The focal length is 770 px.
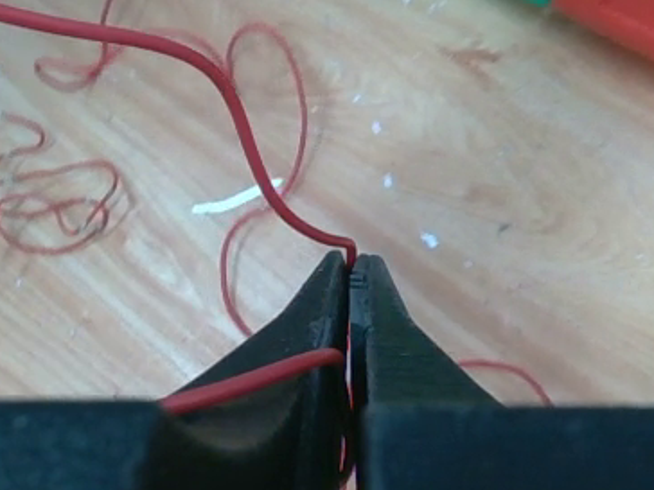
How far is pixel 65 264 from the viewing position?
0.954 feet

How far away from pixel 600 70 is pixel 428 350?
20.6 centimetres

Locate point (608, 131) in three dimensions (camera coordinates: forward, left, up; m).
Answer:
(0.262, -0.099, 0.040)

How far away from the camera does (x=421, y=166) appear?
0.896 feet

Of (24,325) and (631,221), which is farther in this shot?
(24,325)

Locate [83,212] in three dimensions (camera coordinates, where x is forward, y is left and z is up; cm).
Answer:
(29.5, 9.0, 1.3)

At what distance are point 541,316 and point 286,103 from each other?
0.397 feet

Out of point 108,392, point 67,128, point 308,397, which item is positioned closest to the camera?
point 308,397

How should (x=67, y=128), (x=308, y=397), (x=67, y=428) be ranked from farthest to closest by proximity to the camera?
(x=67, y=128) → (x=308, y=397) → (x=67, y=428)

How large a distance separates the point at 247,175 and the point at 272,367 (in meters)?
0.20

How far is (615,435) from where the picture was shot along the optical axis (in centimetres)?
3.3

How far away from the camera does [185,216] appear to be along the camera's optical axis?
0.939ft

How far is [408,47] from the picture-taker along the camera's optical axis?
28.6 cm

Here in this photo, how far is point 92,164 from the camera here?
11.74 inches

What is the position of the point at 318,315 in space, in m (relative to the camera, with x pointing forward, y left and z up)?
(0.111, 0.001, -0.010)

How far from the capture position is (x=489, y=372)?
0.825 ft

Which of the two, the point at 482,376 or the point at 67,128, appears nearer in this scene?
the point at 482,376

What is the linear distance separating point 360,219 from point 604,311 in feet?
0.29

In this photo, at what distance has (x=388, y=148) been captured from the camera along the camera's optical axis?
10.91 inches

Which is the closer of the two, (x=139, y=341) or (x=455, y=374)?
(x=455, y=374)

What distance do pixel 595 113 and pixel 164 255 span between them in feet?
0.53

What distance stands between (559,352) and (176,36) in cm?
18.8

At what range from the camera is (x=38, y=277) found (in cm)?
29.1
